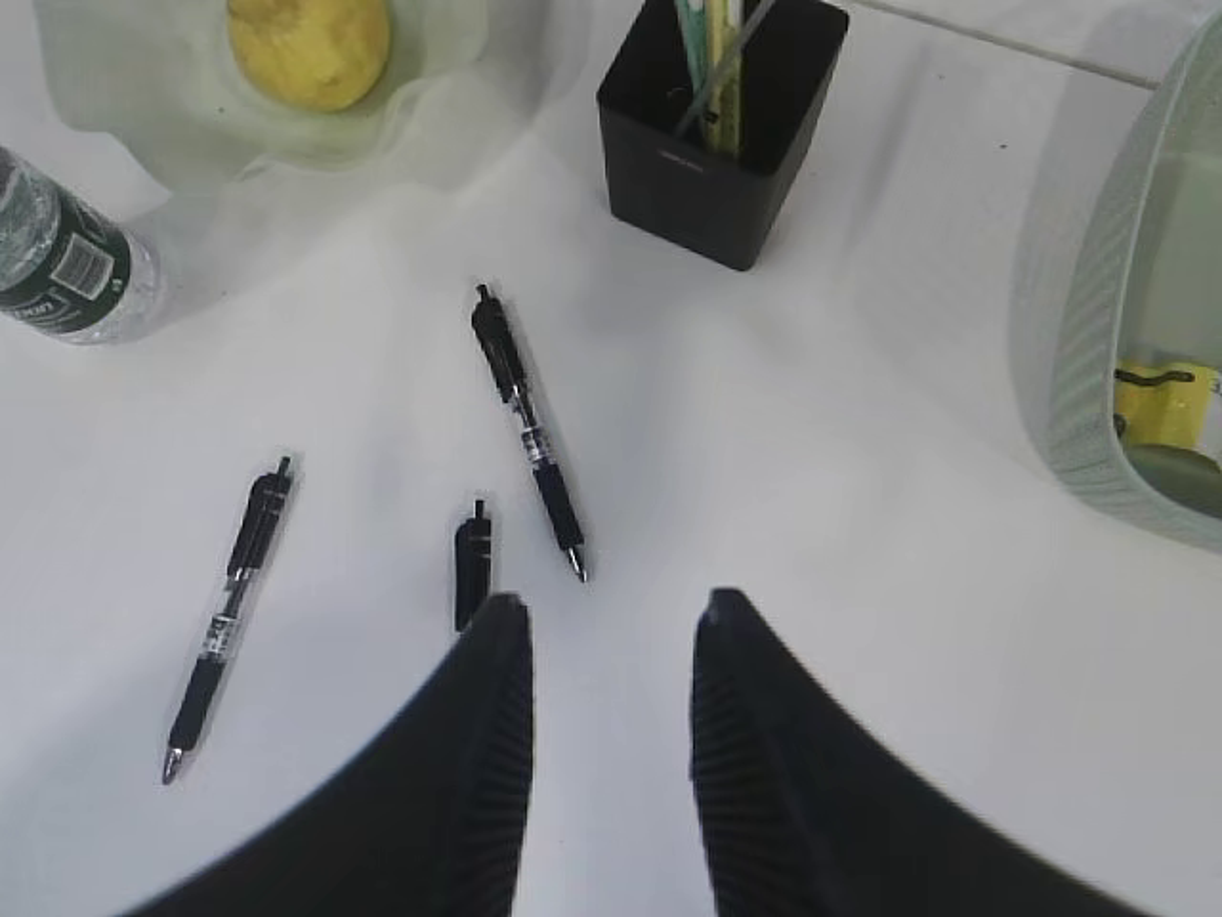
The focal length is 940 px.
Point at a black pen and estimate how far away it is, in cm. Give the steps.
Position in the image: (489, 323)
Opposite edges: (477, 288), (581, 580)
Apparent size = sqrt((581 - 477)^2 + (580 - 288)^2) = 310 px
Physical size: about 14.6 cm
Distance = focal length * physical size / apparent size = 940 * 14.6 / 310 = 44.3 cm
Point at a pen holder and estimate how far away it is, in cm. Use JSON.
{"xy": [680, 191], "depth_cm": 39.0}
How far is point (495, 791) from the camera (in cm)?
9.0
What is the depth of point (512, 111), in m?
0.470
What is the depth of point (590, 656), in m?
0.412
